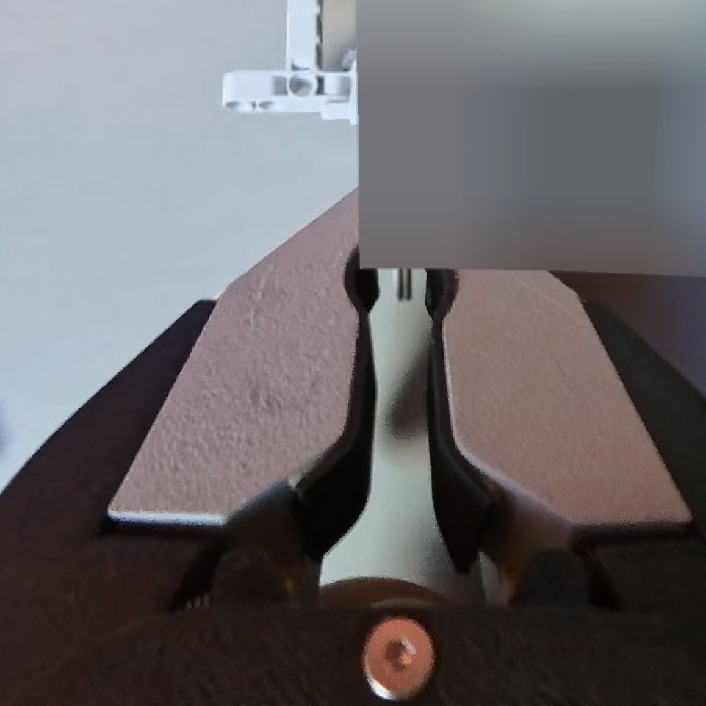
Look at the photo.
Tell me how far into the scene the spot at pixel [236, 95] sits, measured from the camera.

0.136 meters or so.

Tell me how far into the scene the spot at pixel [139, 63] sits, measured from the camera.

0.164 meters or so.

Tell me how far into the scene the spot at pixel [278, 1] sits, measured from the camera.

0.158 meters or so.

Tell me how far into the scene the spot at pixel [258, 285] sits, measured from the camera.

0.100 meters or so.

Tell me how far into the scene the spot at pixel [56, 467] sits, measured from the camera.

0.077 meters or so.

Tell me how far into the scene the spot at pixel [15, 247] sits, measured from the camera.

0.167 meters or so.

